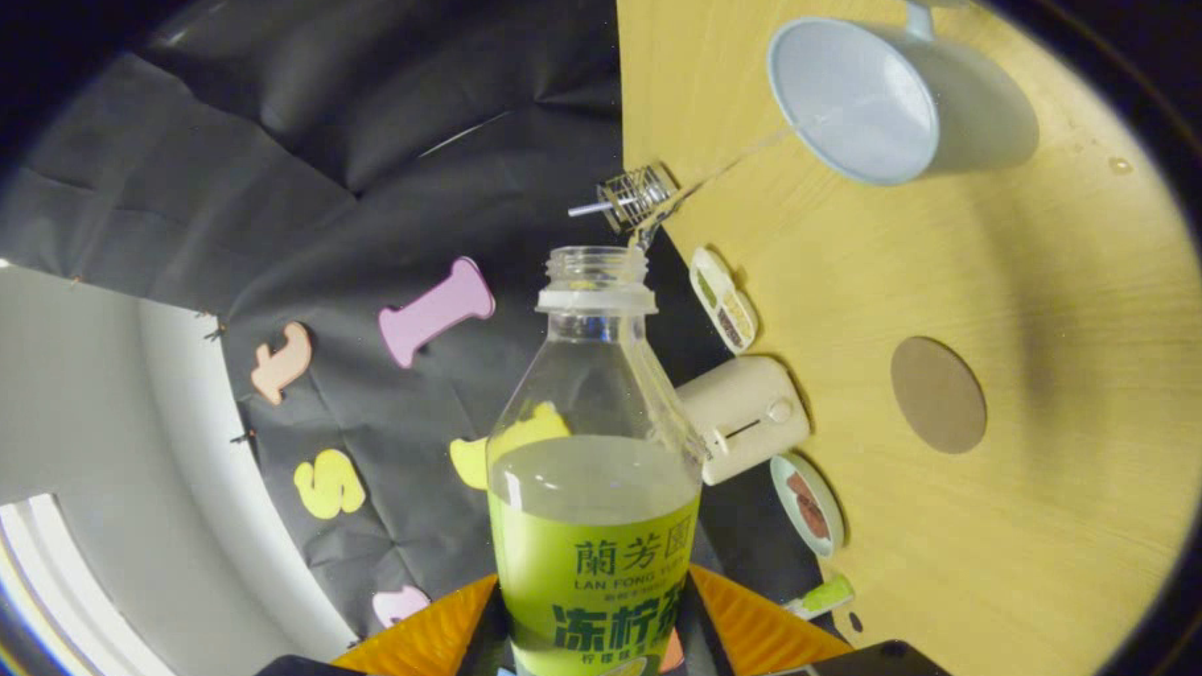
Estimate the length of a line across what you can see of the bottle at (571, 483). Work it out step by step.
Actual size ≈ 5.6 cm
Endpoints: (488, 470), (698, 504)
Apparent size = √((698 - 488)² + (504 - 470)²) = 213 px
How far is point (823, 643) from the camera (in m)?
0.077
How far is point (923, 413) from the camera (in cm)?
29.3
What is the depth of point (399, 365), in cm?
88.9
